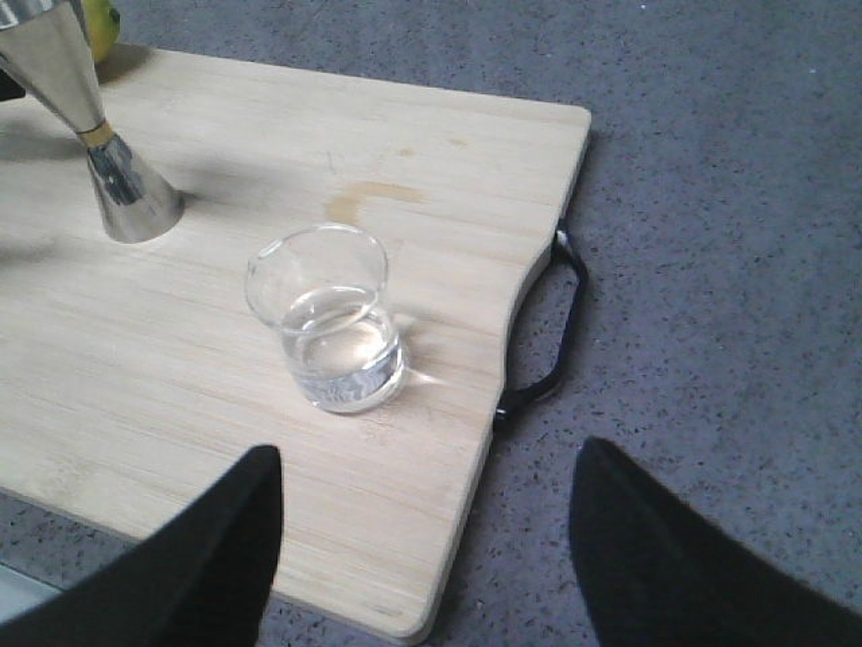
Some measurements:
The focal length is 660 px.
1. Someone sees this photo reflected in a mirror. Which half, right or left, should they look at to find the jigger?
Right.
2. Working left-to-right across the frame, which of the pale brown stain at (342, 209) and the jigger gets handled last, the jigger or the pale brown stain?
The pale brown stain.
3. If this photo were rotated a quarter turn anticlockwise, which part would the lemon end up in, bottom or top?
Bottom.
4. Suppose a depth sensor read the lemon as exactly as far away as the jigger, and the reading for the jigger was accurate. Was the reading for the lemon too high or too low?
Too low.
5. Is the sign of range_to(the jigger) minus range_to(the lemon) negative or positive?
Negative.
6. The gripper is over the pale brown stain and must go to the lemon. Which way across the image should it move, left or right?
Left.
